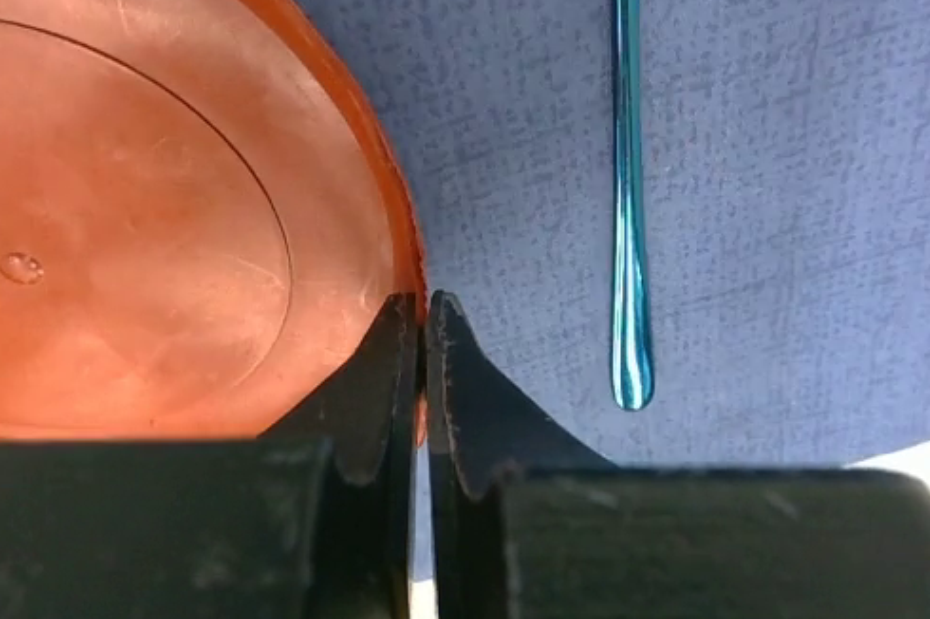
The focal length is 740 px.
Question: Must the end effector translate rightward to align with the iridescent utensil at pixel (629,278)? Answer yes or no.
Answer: yes

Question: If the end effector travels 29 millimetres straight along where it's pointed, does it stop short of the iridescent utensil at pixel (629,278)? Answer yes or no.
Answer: no

